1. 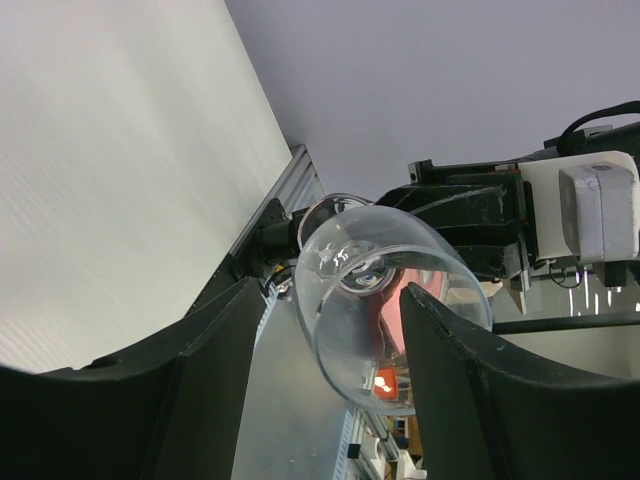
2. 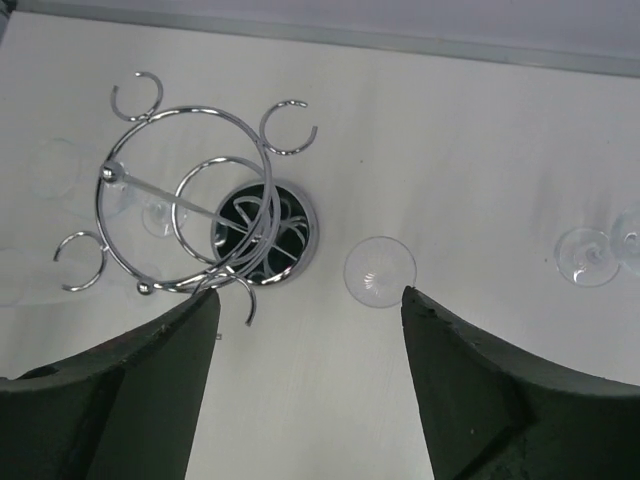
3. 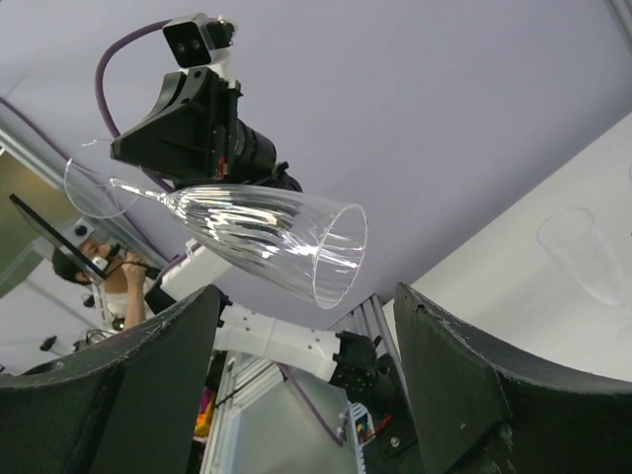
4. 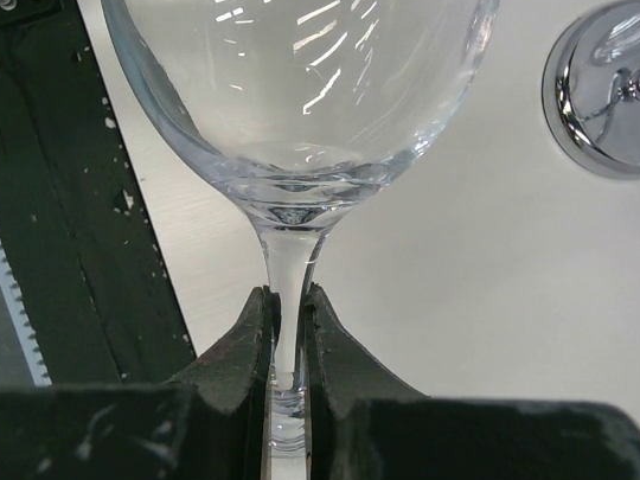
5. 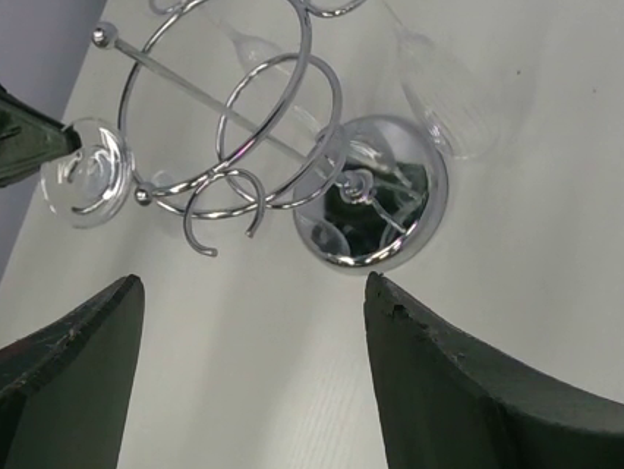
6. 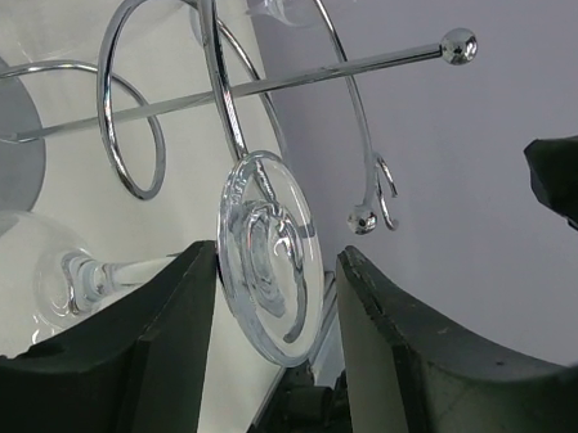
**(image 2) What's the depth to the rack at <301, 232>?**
approx. 50.7 centimeters

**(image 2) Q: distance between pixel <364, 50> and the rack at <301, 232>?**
approx. 27.5 centimeters

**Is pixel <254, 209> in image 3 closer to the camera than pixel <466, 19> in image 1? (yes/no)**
yes

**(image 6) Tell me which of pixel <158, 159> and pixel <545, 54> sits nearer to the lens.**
pixel <158, 159>

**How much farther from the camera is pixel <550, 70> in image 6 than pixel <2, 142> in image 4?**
35.2 centimeters

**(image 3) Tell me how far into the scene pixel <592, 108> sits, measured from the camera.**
approx. 78.9 centimeters

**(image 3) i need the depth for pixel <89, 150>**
approx. 77.6 centimeters

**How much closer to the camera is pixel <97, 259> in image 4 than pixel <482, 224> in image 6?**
45.6 centimeters

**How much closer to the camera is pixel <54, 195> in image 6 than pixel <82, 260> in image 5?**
34.6 centimeters

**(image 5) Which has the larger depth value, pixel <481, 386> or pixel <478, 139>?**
pixel <478, 139>

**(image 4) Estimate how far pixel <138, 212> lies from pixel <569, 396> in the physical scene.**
approx. 39.3 centimeters

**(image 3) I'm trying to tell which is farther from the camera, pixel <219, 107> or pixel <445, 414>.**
pixel <219, 107>

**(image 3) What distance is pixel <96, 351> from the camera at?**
approx. 8.5 centimeters

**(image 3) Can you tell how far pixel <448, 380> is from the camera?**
approx. 8.9 centimeters

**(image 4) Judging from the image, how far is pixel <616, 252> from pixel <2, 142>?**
approx. 51.5 centimeters

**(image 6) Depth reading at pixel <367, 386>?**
approx. 10.1 centimeters

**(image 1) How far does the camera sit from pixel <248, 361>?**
approx. 13.1 centimeters

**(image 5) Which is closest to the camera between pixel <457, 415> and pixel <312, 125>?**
pixel <457, 415>

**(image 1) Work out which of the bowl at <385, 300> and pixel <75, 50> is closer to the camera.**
the bowl at <385, 300>

